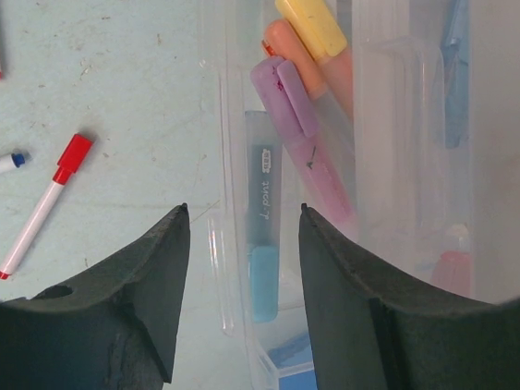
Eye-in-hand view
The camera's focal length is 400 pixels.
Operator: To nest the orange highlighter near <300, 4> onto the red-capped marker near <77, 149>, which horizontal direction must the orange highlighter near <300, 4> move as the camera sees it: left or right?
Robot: Left.
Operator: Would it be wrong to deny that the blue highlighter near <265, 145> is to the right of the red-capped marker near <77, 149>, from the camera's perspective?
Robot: Yes.
